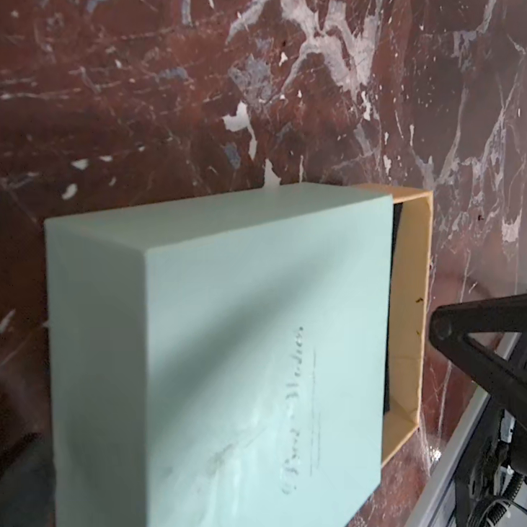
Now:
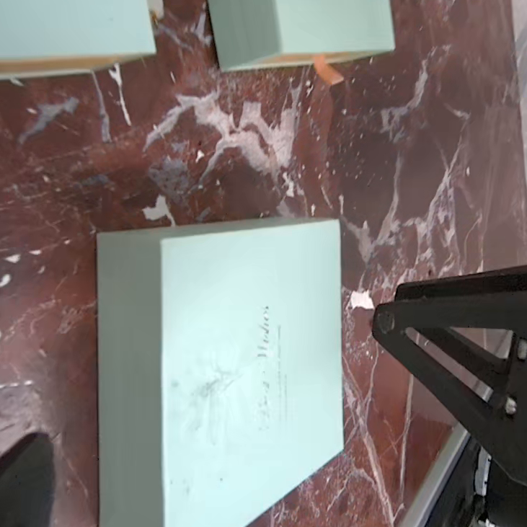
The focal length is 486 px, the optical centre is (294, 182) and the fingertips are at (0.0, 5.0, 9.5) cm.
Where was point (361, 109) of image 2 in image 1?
[436, 28]
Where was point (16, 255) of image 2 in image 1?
[83, 160]
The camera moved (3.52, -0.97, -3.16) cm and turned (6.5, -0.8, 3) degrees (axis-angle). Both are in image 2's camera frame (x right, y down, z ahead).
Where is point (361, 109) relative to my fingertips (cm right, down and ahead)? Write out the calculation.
Same point in image 1: (436, 28)
Lens distortion: small
Corrected for the turn = (436, 28) rotated by (-6.5, 0.8, -3) degrees = (432, 79)
Parallax in x = 432 − 361 = 71 px
Pixels from centre = 432 − 294 = 138 px
Depth = (focal length × move right − pixels from centre × move ahead) ÷ parallax = (486 × 3.52 − 138 × (-3.16)) ÷ 71 = (1710.72 − (-436.08)) ÷ 71 = 2146.8 ÷ 71 = 30.2 cm
Right of the camera ≈ 4.2 cm
Down from the camera ≈ -4.2 cm
From the fingertips = (right, down, depth) − fingertips = (4.2, -4.2, 30.2) − (0.0, 5.0, 9.5) = (4.2, -9.2, 20.7) cm
Between the fingers? no
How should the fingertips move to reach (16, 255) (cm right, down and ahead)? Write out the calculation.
Same point in image 1: (83, 160)
Lens distortion: small
Corrected for the turn = (83, 160) rotated by (-6.5, 0.8, -3) degrees = (91, 226)
Parallax in x = 91 − 16 = 75 px
Pixels from centre = 91 − 294 = -203 px
Depth = (focal length × move right − pixels from centre × move ahead) ÷ parallax = (486 × 3.52 − (-203) × (-3.16)) ÷ 75 = (1710.72 − 641.48) ÷ 75 = 1069.24 ÷ 75 = 14.3 cm
Right of the camera = (x − centre x) × depth ÷ focal length = (16 − 294) × 14.3 ÷ 486 = -8.2 cm
Down from the camera = (y − centre y) × depth ÷ focal length = (255 − 182) × 14.3 ÷ 486 = 2.1 cm
From the fingertips = (right, down, depth) − fingertips = (-8.2, 2.1, 14.3) − (0.0, 5.0, 9.5) = (-8.2, -2.9, 4.8) cm
Between the fingers? no
